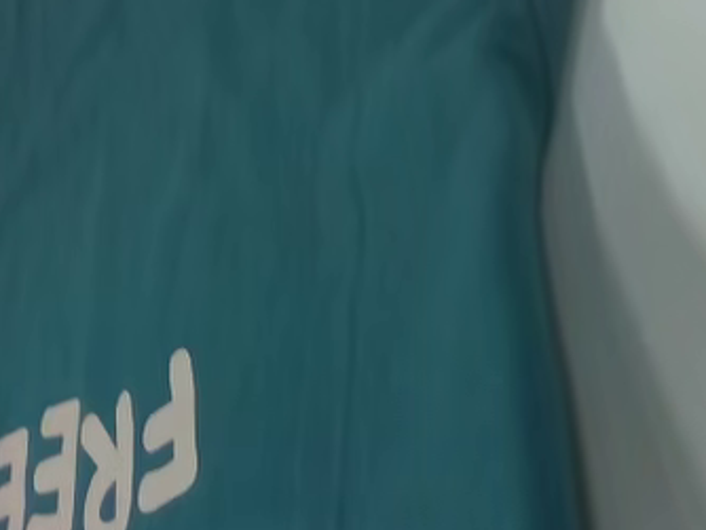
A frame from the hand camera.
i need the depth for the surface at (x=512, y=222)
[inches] Approx. 11.8in.
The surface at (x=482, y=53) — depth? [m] Approx. 0.322m.
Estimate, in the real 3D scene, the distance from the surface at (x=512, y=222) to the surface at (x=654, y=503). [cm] Approx. 7.3cm.
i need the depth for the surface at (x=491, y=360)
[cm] Approx. 29.0cm.
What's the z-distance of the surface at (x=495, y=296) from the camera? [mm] Approx. 295mm.
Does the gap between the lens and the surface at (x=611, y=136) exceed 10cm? Yes.
